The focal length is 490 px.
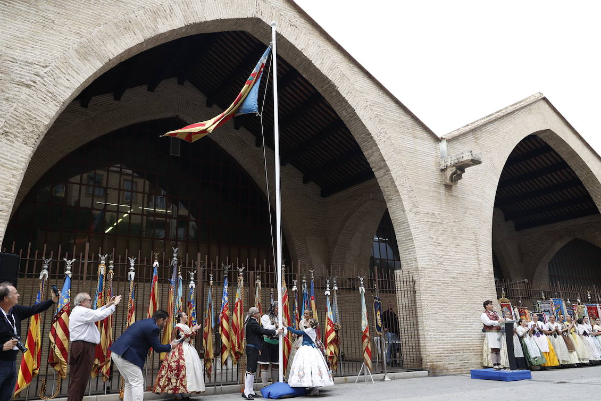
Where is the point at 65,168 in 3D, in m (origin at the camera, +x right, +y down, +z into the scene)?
(-6.89, -0.94, 14.16)

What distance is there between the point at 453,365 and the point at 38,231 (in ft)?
37.5

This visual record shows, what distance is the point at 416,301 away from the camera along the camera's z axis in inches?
472

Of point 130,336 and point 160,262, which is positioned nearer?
point 130,336

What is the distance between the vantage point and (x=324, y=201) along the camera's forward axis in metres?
18.7

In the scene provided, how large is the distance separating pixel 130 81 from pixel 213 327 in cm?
840

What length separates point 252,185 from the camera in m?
17.7

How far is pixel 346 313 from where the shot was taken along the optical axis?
17036 millimetres

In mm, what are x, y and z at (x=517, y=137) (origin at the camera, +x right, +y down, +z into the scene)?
(6917, -2012, 15869)

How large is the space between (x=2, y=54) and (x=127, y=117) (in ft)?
23.2

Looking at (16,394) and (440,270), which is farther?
(440,270)

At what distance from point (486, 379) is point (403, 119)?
674 cm

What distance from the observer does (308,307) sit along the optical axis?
11.3m

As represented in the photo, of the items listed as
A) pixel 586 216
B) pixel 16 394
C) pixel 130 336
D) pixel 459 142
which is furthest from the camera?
pixel 586 216

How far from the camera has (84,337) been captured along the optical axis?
6.34 metres

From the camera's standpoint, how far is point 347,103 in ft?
40.8

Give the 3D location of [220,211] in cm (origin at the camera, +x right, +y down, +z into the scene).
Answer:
(-273, 39, 1665)

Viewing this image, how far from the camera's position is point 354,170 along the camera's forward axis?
17.5 m

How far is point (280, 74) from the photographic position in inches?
563

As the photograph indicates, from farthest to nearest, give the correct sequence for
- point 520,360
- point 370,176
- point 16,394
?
point 370,176 → point 520,360 → point 16,394

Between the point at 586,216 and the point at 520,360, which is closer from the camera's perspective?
the point at 520,360

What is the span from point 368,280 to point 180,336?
1151 centimetres

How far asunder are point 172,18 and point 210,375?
712cm
